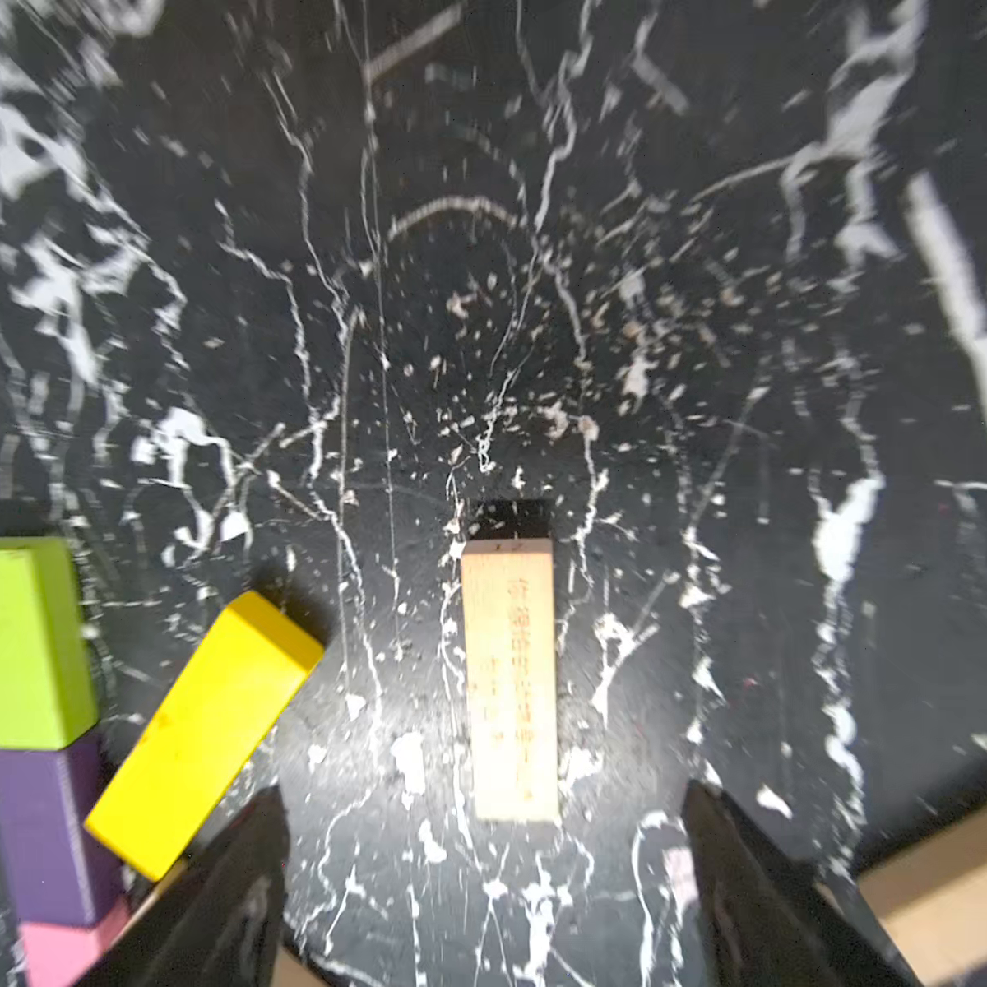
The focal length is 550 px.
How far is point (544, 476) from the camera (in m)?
0.153
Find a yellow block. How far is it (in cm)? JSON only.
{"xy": [240, 680], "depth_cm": 15.4}
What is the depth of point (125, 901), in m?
0.187
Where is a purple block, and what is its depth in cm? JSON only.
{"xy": [65, 875], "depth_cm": 17.4}
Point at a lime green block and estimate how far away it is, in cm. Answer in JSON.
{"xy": [10, 587], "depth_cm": 15.7}
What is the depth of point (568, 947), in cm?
18.0
